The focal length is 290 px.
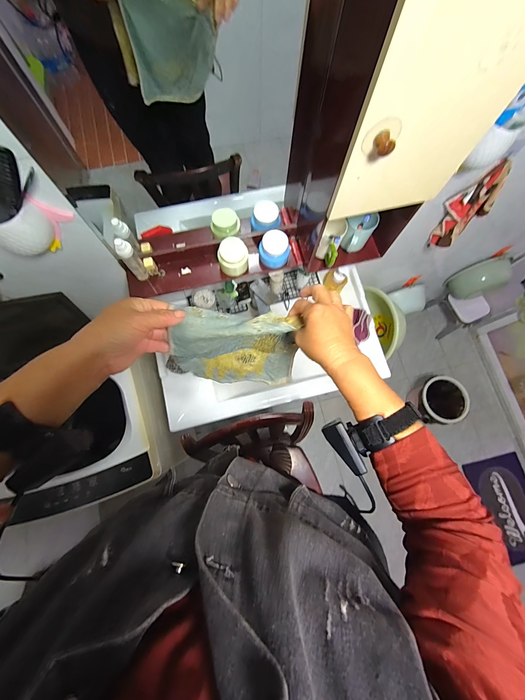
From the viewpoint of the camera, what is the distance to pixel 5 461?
11.24 inches

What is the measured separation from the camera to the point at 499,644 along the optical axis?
0.608ft

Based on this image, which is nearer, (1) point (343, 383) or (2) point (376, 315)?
(1) point (343, 383)

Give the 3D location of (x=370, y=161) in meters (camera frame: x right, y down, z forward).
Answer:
(0.178, -0.310, 0.474)

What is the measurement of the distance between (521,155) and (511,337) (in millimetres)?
1018

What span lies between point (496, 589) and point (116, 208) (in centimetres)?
146.6

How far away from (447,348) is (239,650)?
2359 mm

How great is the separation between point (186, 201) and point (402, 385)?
1625mm

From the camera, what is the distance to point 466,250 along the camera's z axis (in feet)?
4.932

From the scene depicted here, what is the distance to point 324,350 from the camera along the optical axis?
1.200 feet

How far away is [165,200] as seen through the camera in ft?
4.114

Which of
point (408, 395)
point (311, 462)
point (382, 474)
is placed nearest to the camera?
point (382, 474)

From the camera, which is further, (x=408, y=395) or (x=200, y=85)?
(x=408, y=395)

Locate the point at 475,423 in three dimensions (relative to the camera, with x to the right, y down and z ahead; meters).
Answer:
(1.354, 0.465, 1.829)

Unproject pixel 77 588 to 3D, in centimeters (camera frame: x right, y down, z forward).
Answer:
(-13.5, 17.4, 21.0)

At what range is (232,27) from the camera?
1.729 metres

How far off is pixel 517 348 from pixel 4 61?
3.056 metres

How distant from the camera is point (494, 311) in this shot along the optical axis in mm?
1761

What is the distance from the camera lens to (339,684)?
151 millimetres

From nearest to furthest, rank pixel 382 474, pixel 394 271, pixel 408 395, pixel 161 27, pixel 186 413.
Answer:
pixel 382 474
pixel 161 27
pixel 186 413
pixel 394 271
pixel 408 395

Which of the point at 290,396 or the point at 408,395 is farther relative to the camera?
the point at 408,395

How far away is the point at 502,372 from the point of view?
181.3cm

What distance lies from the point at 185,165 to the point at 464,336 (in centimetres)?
201.2
